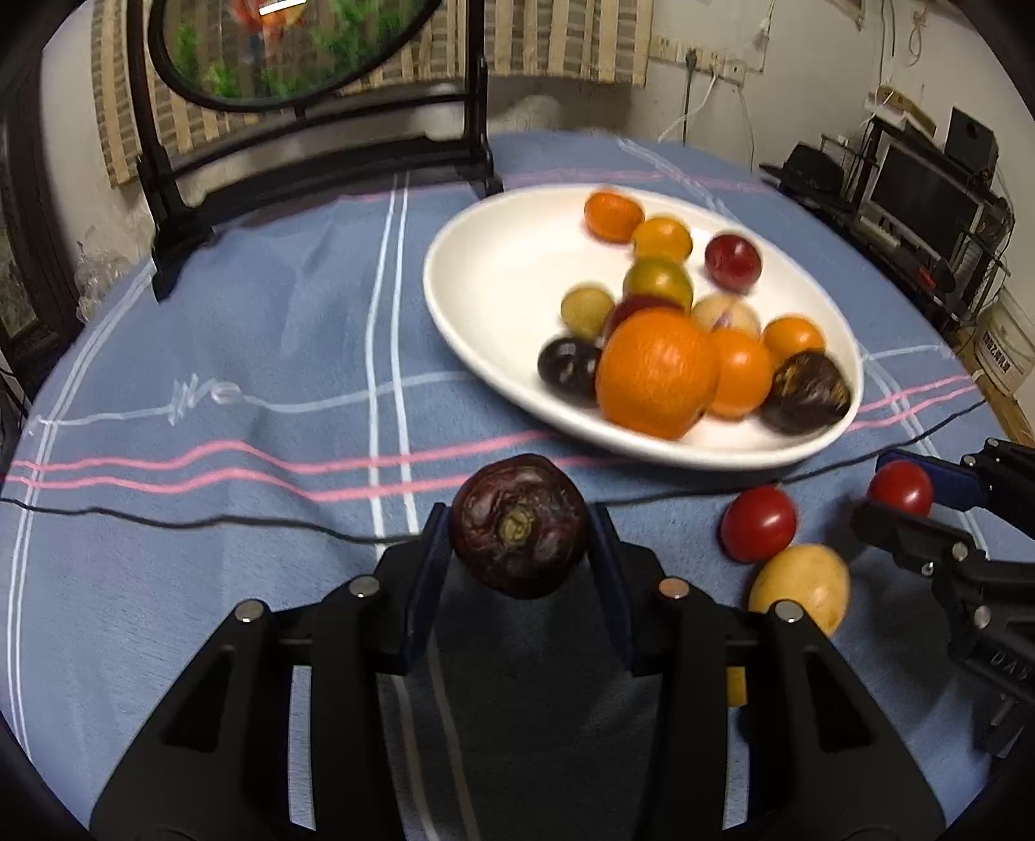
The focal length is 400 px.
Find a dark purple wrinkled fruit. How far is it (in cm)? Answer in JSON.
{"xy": [519, 526], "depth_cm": 10.4}
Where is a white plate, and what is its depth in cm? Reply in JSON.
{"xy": [501, 267], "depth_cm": 23.1}
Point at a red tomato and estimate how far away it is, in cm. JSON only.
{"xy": [760, 521], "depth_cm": 12.0}
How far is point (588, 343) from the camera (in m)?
0.15
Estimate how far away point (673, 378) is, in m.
0.12
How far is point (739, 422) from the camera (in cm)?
16.5
